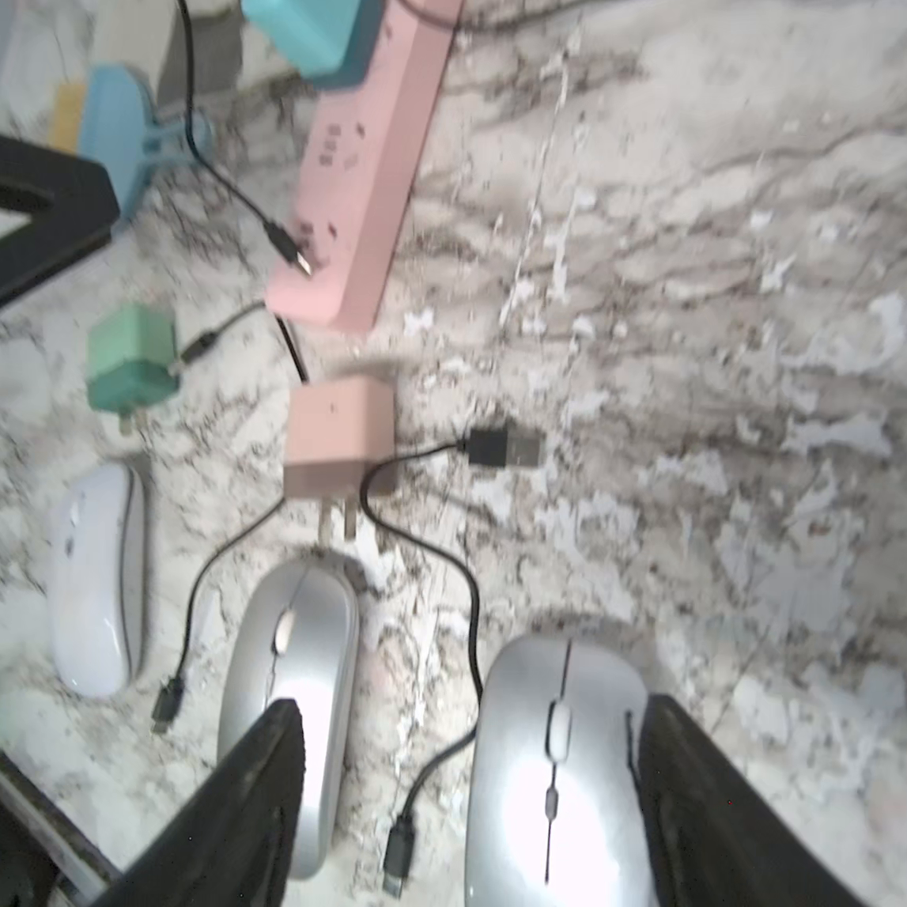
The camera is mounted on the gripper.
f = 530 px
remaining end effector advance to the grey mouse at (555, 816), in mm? Close to 29 mm.
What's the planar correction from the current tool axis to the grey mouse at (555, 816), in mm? The sideways and vertical offset from the gripper's axis to the grey mouse at (555, 816) is 28 mm right and 75 mm down.
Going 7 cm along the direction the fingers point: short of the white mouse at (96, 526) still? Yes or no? yes
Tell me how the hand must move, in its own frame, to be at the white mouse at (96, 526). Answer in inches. The gripper should go 7.2 in left, 2.8 in down and 6.1 in forward.
